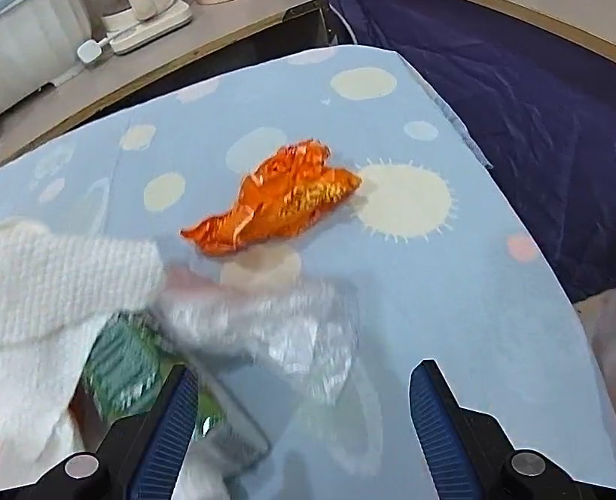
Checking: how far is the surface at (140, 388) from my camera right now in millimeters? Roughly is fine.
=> In camera coordinates, the surface at (140, 388) has a depth of 166 mm.
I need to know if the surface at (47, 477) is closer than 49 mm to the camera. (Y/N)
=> N
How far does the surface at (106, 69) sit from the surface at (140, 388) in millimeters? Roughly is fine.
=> The estimated distance from the surface at (106, 69) to the surface at (140, 388) is 602 mm.
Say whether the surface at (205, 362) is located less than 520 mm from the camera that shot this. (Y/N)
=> Y
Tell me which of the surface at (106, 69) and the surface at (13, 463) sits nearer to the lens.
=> Depth-wise, of the surface at (106, 69) and the surface at (13, 463), the nearer is the surface at (13, 463).
